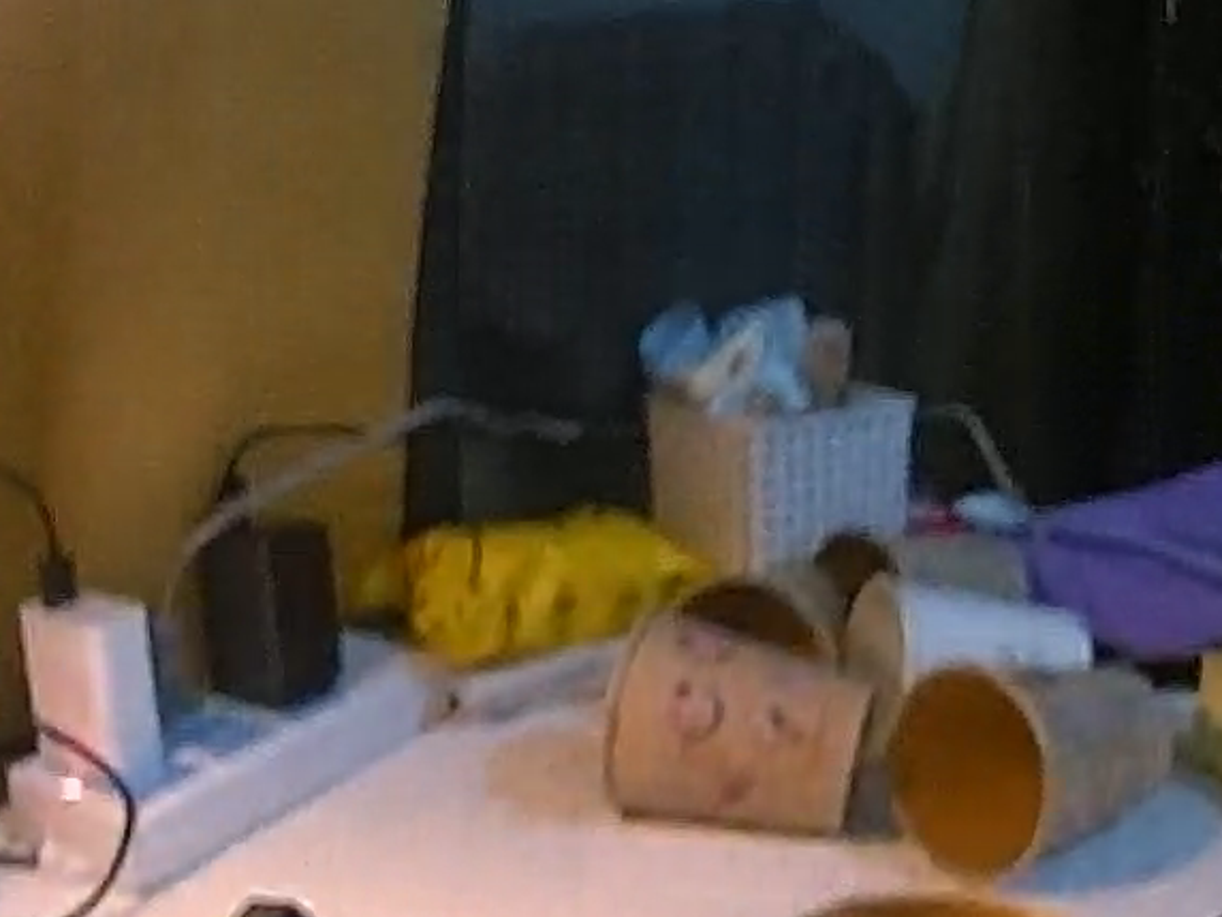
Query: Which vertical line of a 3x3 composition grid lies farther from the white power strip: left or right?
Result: right
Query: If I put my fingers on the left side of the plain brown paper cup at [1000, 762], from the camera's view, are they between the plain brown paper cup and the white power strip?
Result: yes
